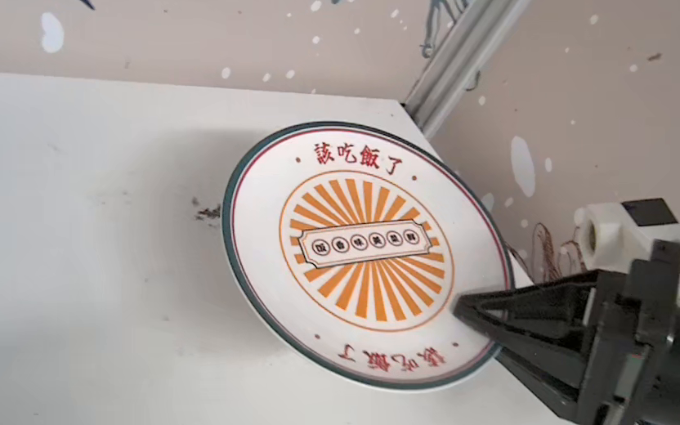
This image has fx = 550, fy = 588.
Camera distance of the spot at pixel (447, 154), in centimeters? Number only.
75.2
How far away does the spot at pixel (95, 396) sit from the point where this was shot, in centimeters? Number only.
27.8
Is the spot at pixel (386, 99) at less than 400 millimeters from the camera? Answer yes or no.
No.
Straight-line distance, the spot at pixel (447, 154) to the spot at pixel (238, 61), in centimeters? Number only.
31.5
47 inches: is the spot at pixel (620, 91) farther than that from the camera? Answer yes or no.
No.
